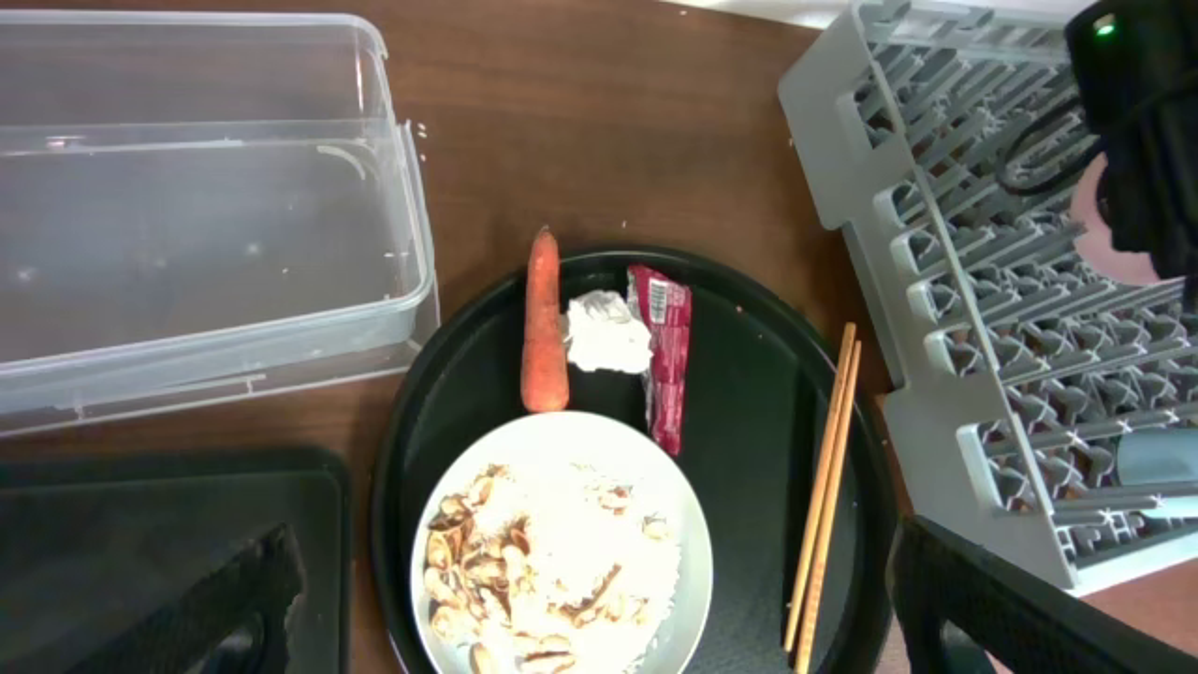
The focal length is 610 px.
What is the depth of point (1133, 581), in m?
0.506
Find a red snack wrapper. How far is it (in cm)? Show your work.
Location: (659, 298)
Opposite edges: (659, 274), (659, 444)
Size in pixels = 444 − 274 = 170 px
Real size ≈ 12.6 cm
Depth = focal length × real size / size in pixels = 610 × 12.6 / 170 = 45.2 cm
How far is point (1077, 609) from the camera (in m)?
0.065
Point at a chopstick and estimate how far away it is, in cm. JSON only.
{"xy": [817, 534], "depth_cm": 42.5}
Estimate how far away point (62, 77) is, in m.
0.346
